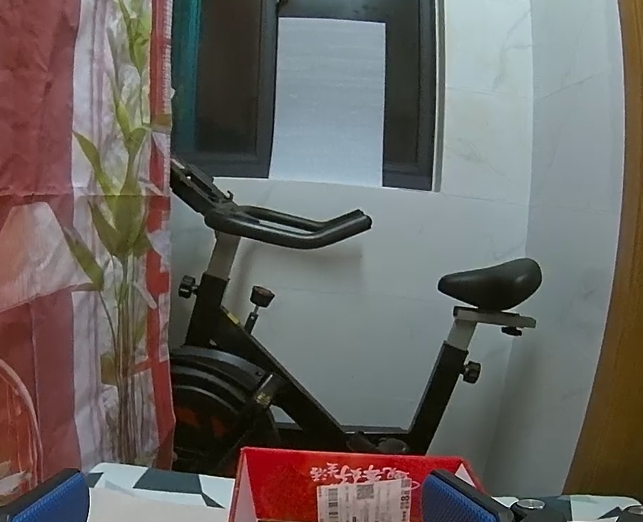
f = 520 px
Estimate the true distance between pixel (121, 172) and pixel (246, 254). Approx. 0.67 m.
Between pixel (511, 116) and pixel (218, 124), how far is it? Approx. 0.88 m.
Estimate the camera's range to pixel (10, 369). Approx. 0.51 m.
In three-dimensional space, how far apart are pixel (337, 378) and pixel (311, 269)? Approx. 0.32 m.
